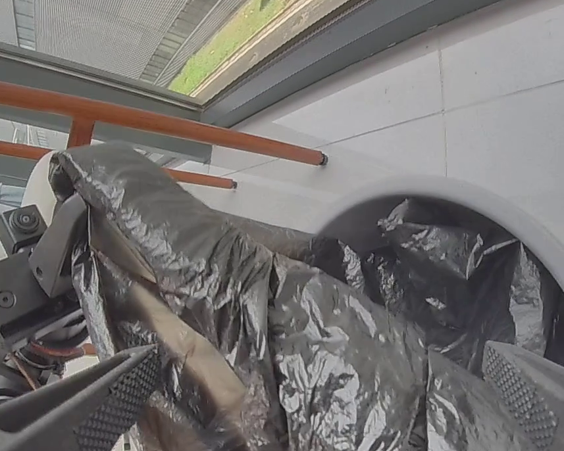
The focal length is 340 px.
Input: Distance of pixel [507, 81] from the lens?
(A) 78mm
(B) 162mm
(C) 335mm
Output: (C)
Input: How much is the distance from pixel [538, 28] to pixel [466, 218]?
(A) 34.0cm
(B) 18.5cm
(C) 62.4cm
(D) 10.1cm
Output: (A)
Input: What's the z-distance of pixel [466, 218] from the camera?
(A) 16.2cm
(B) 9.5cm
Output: (A)
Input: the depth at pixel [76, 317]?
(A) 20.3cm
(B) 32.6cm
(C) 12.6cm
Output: (A)
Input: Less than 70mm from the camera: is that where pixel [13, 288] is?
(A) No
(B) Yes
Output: (A)
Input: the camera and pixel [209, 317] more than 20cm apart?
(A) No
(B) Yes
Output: (A)
